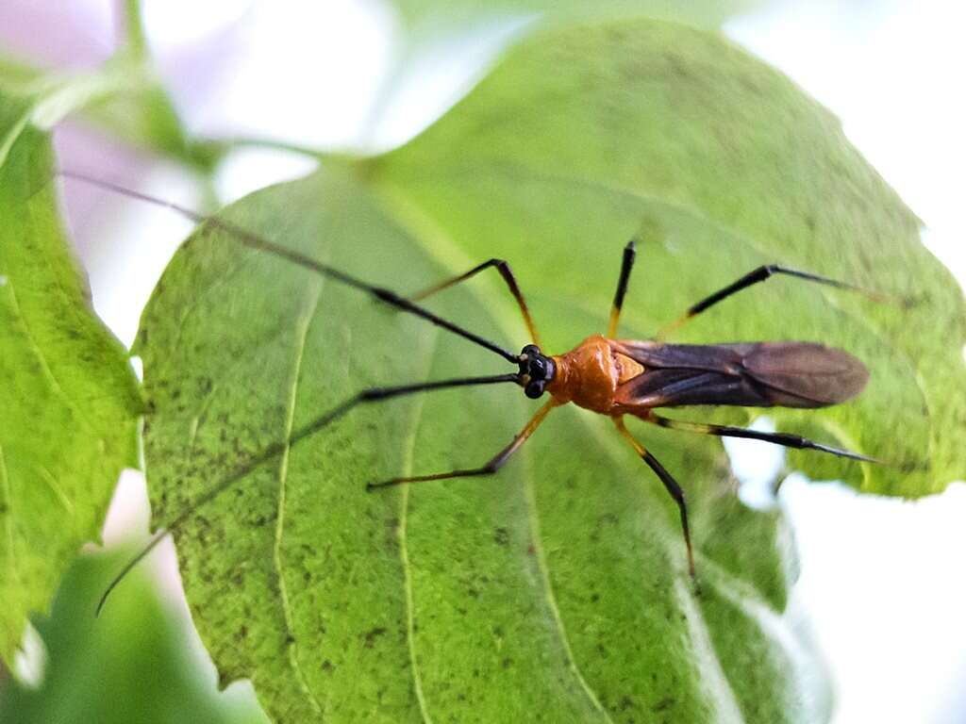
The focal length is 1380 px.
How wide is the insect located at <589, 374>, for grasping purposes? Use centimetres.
0.8 cm

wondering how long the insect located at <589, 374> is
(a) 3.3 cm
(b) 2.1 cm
(b)

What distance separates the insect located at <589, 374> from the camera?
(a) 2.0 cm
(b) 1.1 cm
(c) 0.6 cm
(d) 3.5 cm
(d)

